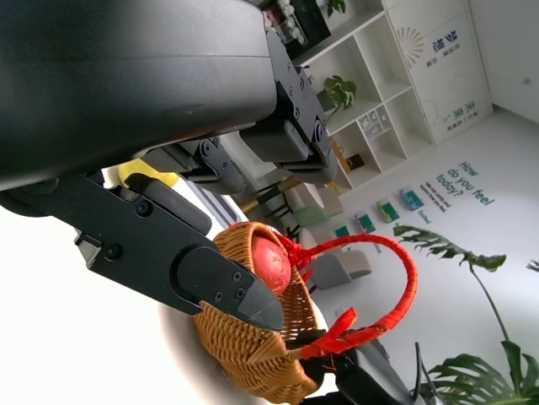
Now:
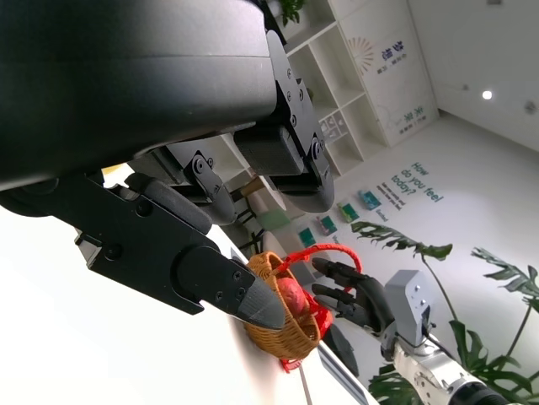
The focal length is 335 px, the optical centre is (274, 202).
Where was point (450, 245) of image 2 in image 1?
[503, 256]
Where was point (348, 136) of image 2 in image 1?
[391, 132]
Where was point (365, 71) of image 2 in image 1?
[413, 63]
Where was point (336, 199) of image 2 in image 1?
[375, 197]
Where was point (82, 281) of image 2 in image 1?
[125, 334]
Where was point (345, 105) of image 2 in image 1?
[390, 100]
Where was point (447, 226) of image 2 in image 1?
[497, 232]
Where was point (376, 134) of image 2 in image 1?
[422, 130]
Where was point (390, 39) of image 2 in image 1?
[443, 28]
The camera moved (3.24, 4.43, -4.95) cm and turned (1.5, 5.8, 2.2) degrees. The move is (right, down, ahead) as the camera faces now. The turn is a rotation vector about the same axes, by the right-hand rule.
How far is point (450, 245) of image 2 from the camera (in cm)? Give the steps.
Same point in image 1: (503, 256)
Lens distortion: small
Without the rotation = (503, 256) rotated by (-1.5, -5.8, -2.2) degrees = (459, 254)
Shift in x = 459 − 450 = 9 px, too small to triangulate
Estimated depth ≈ 202.8 cm
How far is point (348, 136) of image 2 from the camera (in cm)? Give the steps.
Same point in image 1: (391, 132)
Lens distortion: small
Without the rotation = (391, 132) rotated by (-1.5, -5.8, -2.2) degrees = (351, 139)
Shift in x = 351 − 348 = 3 px, too small to triangulate
Estimated depth ≈ 430.1 cm
